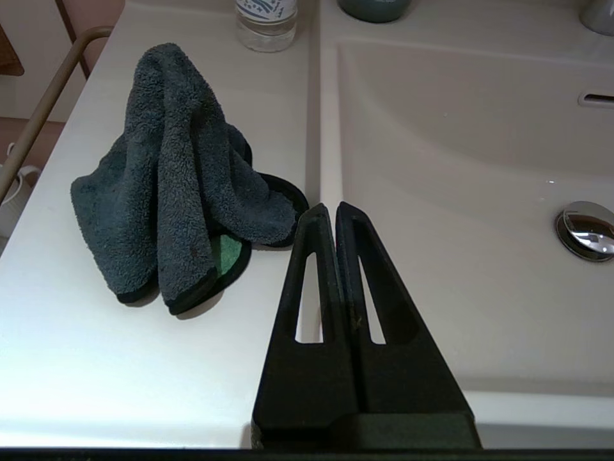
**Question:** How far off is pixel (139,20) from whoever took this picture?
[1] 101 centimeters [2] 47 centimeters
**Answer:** 2

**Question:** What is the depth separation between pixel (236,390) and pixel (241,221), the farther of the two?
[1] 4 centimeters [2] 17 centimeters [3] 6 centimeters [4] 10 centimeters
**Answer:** 1

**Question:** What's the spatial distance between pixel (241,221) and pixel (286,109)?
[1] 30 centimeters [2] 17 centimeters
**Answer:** 2

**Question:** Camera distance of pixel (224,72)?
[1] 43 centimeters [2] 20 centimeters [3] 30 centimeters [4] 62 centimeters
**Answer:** 1

